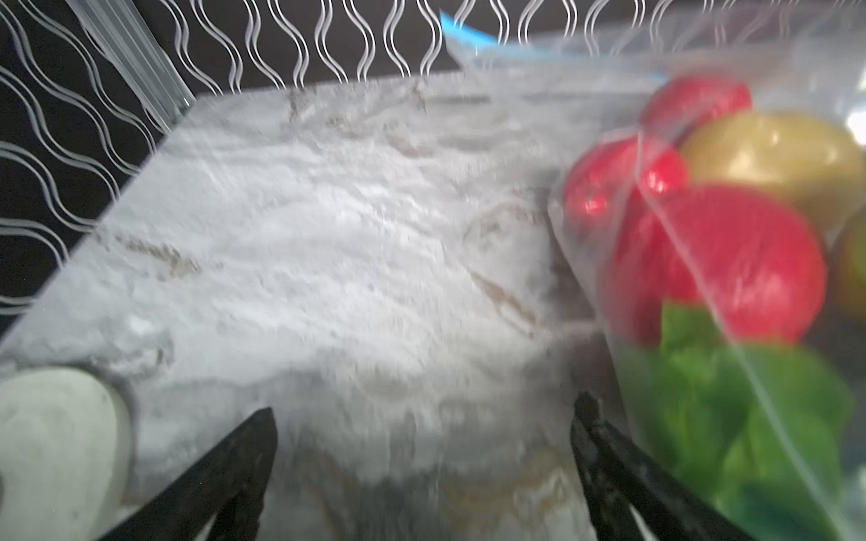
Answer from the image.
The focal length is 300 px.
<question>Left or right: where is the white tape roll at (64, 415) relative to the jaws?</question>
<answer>left</answer>
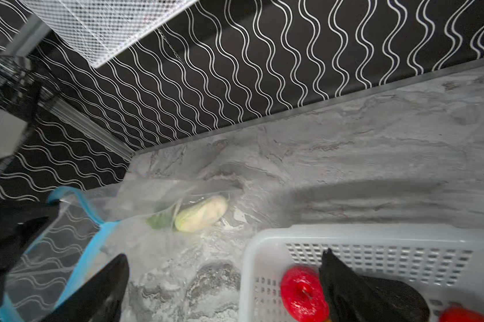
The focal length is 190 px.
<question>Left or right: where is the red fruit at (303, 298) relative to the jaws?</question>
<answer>right</answer>
